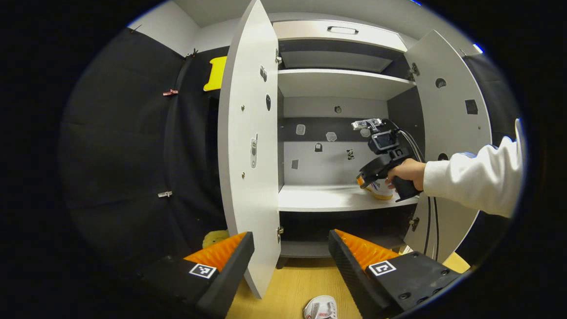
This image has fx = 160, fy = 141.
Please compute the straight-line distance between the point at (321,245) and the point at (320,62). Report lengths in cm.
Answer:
About 83.0 cm
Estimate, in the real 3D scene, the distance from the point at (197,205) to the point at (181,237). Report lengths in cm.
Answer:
About 31.7 cm
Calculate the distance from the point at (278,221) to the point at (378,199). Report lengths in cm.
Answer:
About 31.2 cm
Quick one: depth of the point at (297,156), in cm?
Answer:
About 65.7 cm
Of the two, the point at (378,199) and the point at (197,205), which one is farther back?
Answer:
The point at (197,205)
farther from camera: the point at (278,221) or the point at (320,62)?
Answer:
The point at (320,62)
